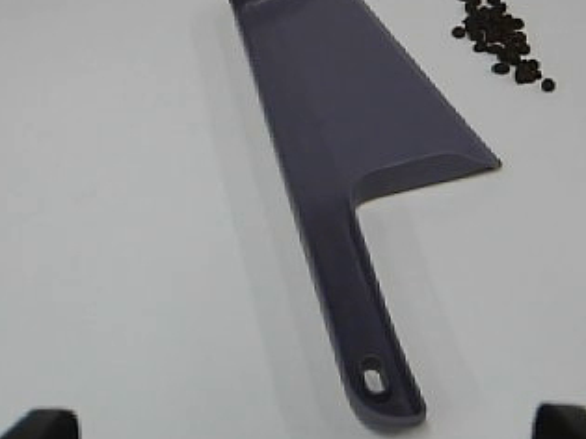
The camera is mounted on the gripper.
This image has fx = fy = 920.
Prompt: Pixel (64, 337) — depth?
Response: 45.2 cm

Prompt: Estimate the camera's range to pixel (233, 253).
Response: 47.9 cm

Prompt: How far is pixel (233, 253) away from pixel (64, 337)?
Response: 9.5 cm

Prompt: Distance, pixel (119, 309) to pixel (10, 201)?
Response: 10.7 cm

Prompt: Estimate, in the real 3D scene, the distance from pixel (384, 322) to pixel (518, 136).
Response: 15.0 cm

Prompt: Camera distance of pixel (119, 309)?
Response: 46.0 cm

